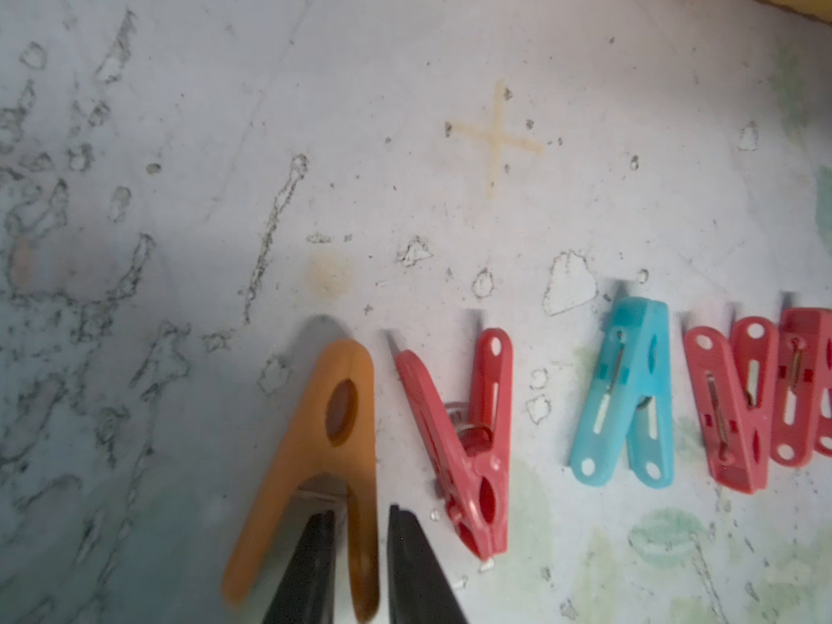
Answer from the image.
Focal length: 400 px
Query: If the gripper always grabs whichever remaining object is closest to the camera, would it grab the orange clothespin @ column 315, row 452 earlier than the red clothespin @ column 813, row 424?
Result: Yes
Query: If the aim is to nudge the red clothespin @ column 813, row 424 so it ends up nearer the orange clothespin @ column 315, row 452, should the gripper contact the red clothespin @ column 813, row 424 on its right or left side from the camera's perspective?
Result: Right
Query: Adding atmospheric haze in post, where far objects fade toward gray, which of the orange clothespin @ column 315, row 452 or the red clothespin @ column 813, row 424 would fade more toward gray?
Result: The red clothespin
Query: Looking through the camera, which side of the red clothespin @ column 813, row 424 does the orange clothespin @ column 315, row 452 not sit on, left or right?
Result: Right
